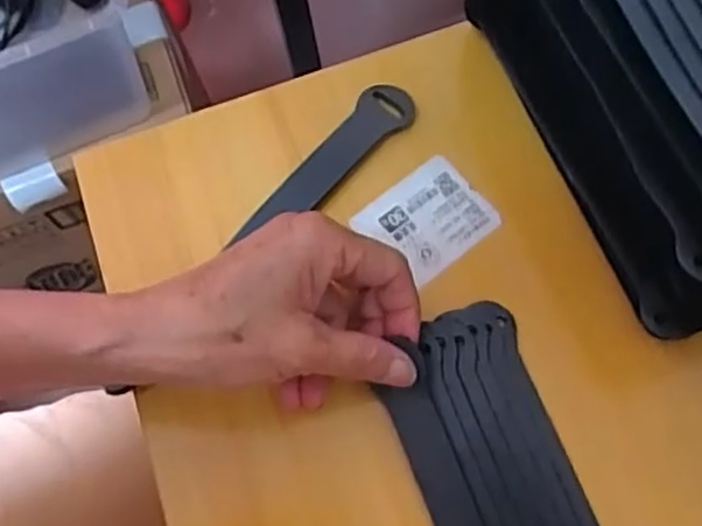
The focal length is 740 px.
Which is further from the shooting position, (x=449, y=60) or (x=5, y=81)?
(x=5, y=81)

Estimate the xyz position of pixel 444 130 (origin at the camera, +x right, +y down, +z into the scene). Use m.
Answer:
(0.056, -0.079, 0.440)

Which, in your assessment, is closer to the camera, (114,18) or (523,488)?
(523,488)

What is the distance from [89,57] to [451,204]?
0.385 metres

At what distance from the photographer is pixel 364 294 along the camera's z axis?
0.326 meters

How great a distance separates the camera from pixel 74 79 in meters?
0.619

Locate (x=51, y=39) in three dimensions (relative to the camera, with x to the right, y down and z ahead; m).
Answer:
(-0.204, -0.153, 0.525)

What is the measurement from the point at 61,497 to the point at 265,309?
210 millimetres

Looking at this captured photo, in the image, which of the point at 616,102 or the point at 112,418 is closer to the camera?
the point at 616,102

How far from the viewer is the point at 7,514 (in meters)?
0.410

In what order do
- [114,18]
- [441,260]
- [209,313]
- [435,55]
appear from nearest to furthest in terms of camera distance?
1. [209,313]
2. [441,260]
3. [435,55]
4. [114,18]

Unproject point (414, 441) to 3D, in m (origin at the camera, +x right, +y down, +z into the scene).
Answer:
(0.027, 0.076, 0.313)

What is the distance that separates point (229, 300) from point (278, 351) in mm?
26

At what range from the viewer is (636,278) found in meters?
0.322

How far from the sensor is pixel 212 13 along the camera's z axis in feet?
3.533

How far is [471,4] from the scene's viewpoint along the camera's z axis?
0.371m

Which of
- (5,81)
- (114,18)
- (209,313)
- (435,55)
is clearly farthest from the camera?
(5,81)

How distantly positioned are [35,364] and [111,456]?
0.154 m

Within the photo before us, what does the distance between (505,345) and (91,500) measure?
243 mm

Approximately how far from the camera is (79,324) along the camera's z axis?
273 millimetres

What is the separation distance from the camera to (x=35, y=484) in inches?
16.32

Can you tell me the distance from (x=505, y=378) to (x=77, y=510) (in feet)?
0.809

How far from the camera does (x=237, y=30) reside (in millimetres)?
1084
